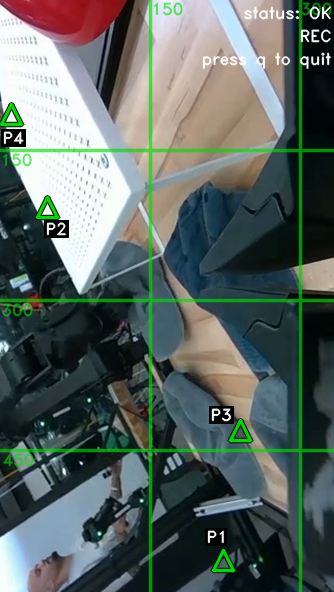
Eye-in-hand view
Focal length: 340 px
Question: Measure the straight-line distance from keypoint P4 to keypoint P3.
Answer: About 578mm.

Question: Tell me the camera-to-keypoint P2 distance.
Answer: About 433mm.

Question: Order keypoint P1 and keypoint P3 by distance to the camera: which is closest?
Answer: Keypoint P3.

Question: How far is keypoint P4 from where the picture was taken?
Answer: About 386mm.

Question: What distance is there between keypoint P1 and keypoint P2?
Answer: About 4433mm.

